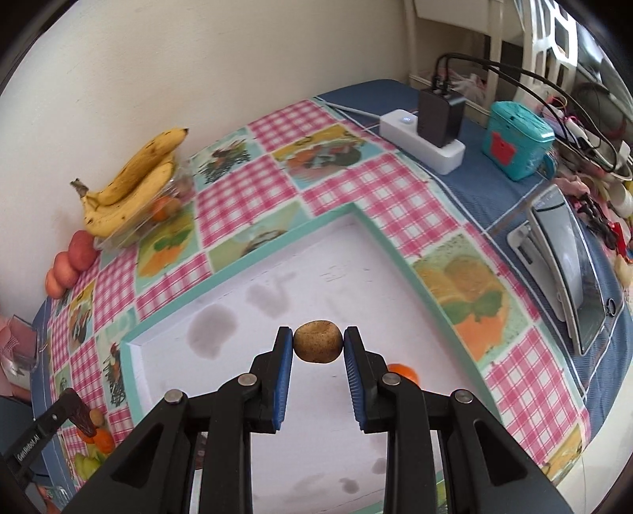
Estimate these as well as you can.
Input: Where along the depth axis is pixel [320, 350], counting from the camera? A rough figure will do.
Output: 12 cm
Input: How far is it from pixel [269, 316] over to pixel [485, 132]? A rough figure will do.
Output: 42 cm
Input: distance from pixel [248, 132] to pixel [138, 214]? A rough figure will do.
Output: 23 cm
Input: What distance is there between pixel [391, 193] and pixel [118, 182]? A rough figure will do.
Output: 37 cm
Input: How far off is pixel [138, 214] from whoever took this picture? A rough figure will do.
Output: 25 cm
Input: Could you check if pixel [485, 132] is closer to the camera than 10 cm? Return a boolean.
Output: false
Input: At what distance from the camera does pixel [391, 193] appear? A rough figure will do.
Output: 24 cm
Input: What's the depth of pixel [248, 132] in this frame? A rough figure will do.
Output: 36 cm
